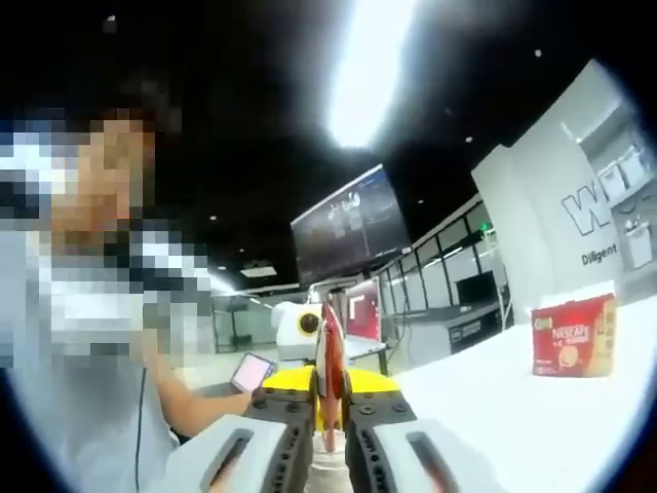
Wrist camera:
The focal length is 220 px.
**Question:** how far away is the spot at pixel (393, 119) from the camera in this shot
Reply in plain English.
**Answer:** The estimated depth of the spot at pixel (393, 119) from the camera is 1.6 m.

**Question:** how far away is the spot at pixel (357, 215) from the camera in this shot
Reply in plain English.
**Answer:** The estimated depth of the spot at pixel (357, 215) from the camera is 0.8 m.

**Question:** how far away is the spot at pixel (254, 370) from the camera in this shot
Reply in plain English.
**Answer:** The estimated depth of the spot at pixel (254, 370) from the camera is 0.9 m.

